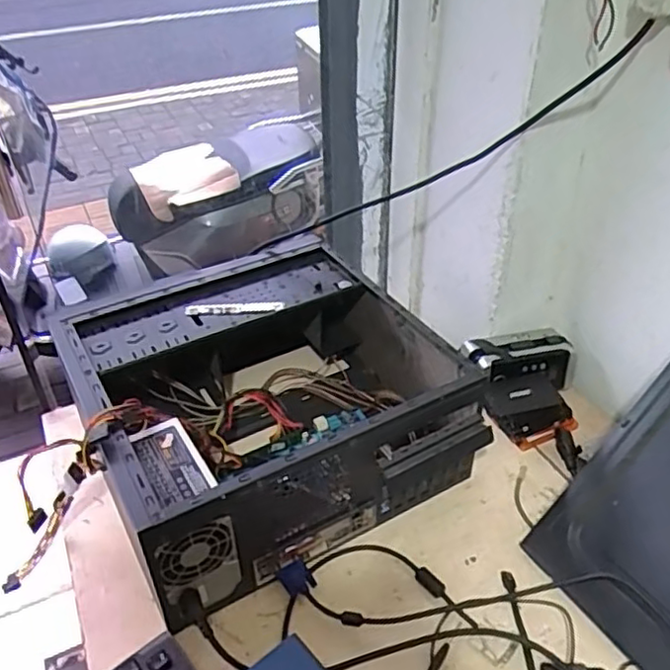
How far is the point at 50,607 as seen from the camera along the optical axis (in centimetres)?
149.0

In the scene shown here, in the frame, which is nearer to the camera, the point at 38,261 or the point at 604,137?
the point at 604,137

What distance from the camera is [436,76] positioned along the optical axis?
84.0 cm

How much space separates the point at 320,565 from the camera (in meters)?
0.737

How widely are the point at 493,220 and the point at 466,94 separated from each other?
0.535 feet

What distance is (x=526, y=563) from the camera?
0.738 m

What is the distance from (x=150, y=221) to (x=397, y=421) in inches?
57.45

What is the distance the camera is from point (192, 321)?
0.827 meters

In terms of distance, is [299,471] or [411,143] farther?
[411,143]

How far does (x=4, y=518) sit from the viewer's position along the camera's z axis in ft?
5.416

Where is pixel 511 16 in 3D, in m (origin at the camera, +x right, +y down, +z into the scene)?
(0.188, -0.340, 0.691)

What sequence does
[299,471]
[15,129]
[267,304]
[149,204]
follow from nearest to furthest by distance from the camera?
[299,471] → [267,304] → [15,129] → [149,204]

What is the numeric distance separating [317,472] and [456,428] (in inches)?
6.95

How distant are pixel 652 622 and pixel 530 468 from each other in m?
0.249

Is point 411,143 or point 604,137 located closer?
point 604,137

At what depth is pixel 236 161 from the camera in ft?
6.615

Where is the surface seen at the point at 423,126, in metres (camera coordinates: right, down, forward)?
(0.124, -0.291, 0.906)

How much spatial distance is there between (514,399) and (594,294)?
6.87 inches

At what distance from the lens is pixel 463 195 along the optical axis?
89.8cm

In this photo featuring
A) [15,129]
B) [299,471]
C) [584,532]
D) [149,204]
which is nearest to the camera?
[299,471]

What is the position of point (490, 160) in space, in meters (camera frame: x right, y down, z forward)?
(0.195, -0.218, 0.810)

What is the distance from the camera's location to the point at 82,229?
6.717ft

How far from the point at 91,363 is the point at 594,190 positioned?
65.3 centimetres
